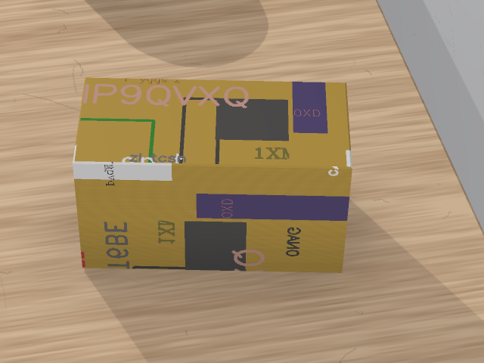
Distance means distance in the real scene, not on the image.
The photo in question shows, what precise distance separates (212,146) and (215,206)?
0.096ft

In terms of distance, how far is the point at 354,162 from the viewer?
73.4 cm

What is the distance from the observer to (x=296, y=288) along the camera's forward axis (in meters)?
0.67

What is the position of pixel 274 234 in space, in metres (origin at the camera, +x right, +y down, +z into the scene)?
(0.015, 0.025, 0.657)

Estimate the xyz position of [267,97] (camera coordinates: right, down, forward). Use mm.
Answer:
(12, -40, 661)

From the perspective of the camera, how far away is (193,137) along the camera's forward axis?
25.17 inches

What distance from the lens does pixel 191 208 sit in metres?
0.65

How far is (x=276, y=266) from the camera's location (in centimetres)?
67.3

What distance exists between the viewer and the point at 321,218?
0.65 metres

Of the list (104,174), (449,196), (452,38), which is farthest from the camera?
(452,38)

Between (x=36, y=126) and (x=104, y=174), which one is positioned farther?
(x=36, y=126)

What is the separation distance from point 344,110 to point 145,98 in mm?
95

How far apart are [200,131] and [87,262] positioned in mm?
90

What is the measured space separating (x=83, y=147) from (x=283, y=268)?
0.12m

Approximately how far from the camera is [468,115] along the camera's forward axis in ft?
2.77

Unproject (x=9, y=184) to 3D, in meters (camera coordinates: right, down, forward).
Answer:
(-0.121, 0.001, 0.718)

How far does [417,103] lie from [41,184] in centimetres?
21.3

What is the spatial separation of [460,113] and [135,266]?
0.28 m

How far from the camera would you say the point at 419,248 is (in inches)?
27.13

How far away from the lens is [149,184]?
63.5 centimetres

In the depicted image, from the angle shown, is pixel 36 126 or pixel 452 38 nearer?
pixel 36 126

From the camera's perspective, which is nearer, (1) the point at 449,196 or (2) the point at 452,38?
(1) the point at 449,196

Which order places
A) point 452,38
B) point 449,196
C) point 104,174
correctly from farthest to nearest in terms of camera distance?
point 452,38 > point 449,196 > point 104,174
